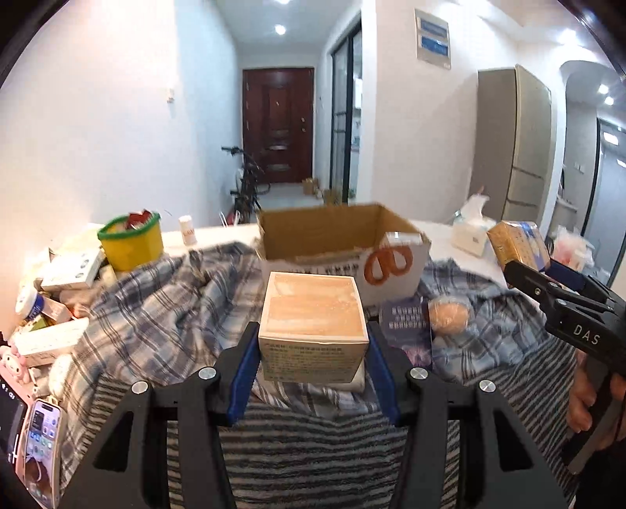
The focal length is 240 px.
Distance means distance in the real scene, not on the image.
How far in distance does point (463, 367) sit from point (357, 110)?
263.5cm

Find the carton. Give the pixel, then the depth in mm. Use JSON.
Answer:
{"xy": [517, 247], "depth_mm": 137}

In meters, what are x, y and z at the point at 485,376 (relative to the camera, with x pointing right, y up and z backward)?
(0.181, -0.117, -0.183)

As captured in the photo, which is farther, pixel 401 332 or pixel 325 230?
pixel 325 230

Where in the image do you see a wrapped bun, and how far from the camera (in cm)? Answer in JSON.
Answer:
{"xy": [448, 317], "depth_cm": 25.2}

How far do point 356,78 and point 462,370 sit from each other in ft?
8.972

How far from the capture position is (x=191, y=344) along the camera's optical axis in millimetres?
244

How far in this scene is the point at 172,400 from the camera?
60mm

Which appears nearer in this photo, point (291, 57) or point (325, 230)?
point (325, 230)

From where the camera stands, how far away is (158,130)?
88.5 cm

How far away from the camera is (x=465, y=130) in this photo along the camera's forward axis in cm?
143.4

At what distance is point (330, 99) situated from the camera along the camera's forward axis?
2669mm

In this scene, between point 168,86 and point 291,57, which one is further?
point 291,57

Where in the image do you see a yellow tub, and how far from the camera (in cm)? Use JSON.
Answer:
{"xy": [131, 243], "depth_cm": 35.4}

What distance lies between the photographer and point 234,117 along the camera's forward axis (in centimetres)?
282.2

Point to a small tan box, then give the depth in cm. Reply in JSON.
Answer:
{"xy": [313, 317], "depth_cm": 11.2}

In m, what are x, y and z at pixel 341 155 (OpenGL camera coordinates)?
(0.337, 1.280, -2.616)

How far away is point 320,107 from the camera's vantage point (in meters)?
3.174

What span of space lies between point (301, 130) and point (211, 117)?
225.8cm

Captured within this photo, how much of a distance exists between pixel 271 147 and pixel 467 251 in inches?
154.94

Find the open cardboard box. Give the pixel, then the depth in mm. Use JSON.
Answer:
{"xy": [337, 235], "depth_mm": 394}

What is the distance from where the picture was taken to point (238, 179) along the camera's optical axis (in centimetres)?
296.2

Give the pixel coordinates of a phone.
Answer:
[39, 446]
